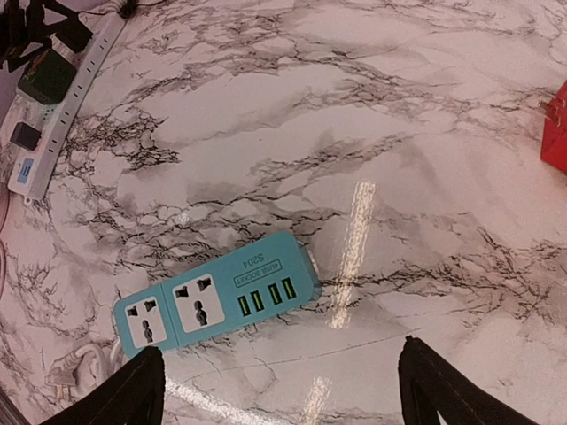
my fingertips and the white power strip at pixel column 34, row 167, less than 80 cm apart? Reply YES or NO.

YES

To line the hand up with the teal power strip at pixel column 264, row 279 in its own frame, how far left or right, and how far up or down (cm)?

The gripper should go 0.8 cm to the left and 3.4 cm down.

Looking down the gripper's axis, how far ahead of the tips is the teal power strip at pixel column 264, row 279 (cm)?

About 8.9 cm, forward only.

